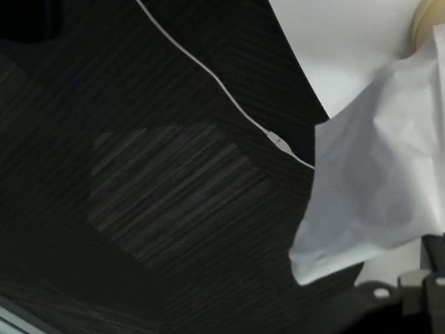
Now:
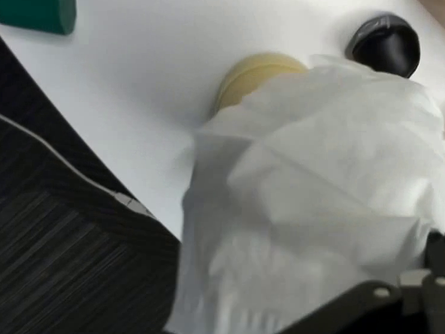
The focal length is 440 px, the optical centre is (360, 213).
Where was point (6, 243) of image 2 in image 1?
[179, 165]
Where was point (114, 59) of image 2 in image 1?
out of view
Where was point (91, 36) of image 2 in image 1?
out of view
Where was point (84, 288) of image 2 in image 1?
[232, 214]
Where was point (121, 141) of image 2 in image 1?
[324, 55]
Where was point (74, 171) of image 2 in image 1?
[238, 108]
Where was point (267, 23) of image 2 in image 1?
out of view
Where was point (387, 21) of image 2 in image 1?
out of view
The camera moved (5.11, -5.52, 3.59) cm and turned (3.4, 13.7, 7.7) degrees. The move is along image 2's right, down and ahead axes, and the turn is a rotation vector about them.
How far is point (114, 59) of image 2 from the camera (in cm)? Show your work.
In image 1: out of view, so can't triangulate
Depth: about 35.1 cm
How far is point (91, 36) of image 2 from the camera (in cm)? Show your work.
In image 1: out of view, so can't triangulate
Depth: about 33.9 cm
